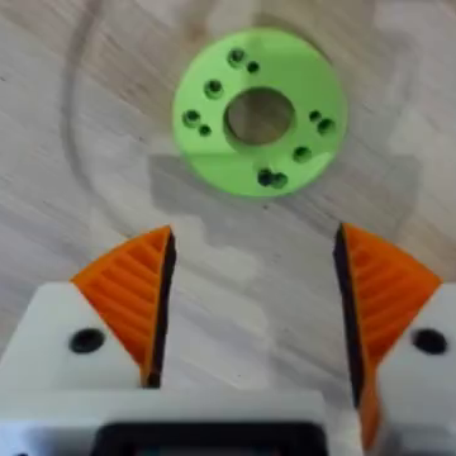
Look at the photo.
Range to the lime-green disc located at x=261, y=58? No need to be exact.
approx. 9 inches
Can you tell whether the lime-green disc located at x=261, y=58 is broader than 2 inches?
yes
